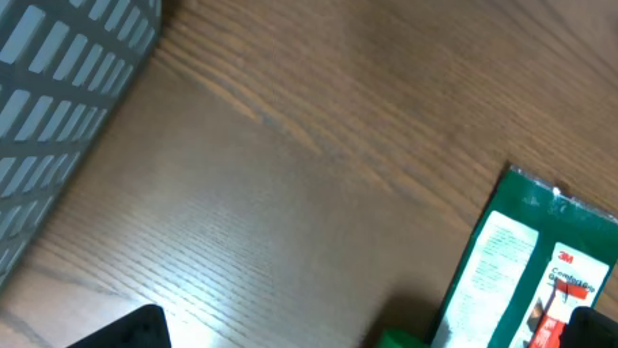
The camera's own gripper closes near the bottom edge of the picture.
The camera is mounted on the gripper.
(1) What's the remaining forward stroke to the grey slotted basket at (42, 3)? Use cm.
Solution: 12.9 cm
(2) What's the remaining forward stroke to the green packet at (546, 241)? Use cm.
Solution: 27.1 cm
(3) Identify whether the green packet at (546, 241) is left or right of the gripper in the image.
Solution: right
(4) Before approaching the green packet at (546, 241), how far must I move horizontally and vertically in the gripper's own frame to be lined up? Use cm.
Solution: 17.3 cm to the right / 16.4 cm down
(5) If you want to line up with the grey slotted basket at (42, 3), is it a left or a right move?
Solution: left
